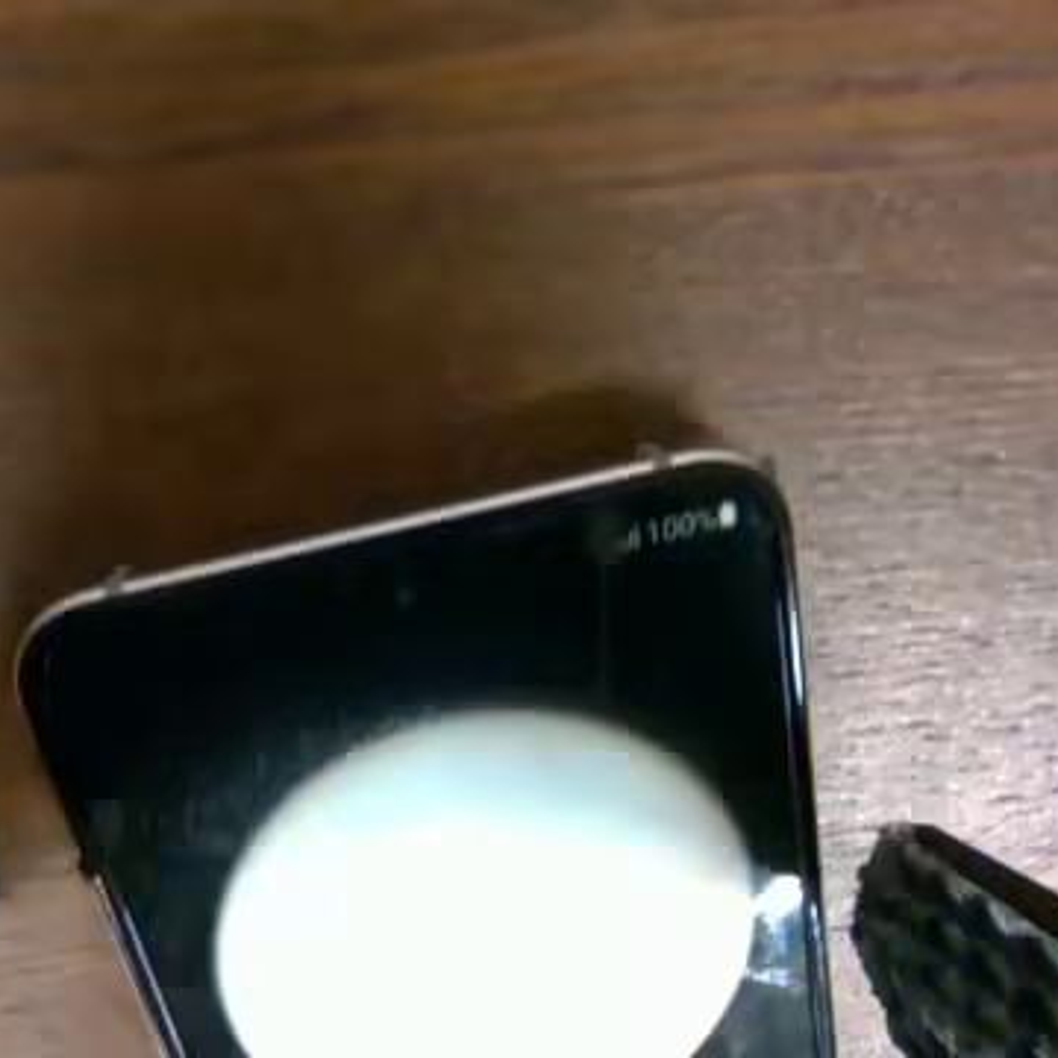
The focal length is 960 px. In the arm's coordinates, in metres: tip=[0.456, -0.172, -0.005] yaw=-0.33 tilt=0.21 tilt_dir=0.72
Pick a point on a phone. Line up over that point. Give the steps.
Phone: pixel (580, 598)
Going straight down, the gripper lands at: (432, 864)
Gap right in the image ≈ 0.014 m
Gap up in the image ≈ 0.028 m
Image right, in the arm's axes = (cos(yaw), sin(yaw)) = (cos(-0.33), sin(-0.33)) = (0.946, -0.324)
Image up, in the arm's axes = (-sin(yaw), cos(yaw)) = (0.324, 0.946)
Move = gap right · image right + gap up · image up = 0.014 · (0.946, -0.324) + 0.028 · (0.324, 0.946) = (0.022, 0.022) m
Goal = tip + move = (0.456, -0.172) + (0.022, 0.022) = (0.478, -0.150) m
Length of the move = √(0.022² + 0.022²) = 0.031 m
Lined up before the move (within 0.02 m)? 0.031 ≥ 0.02, so no
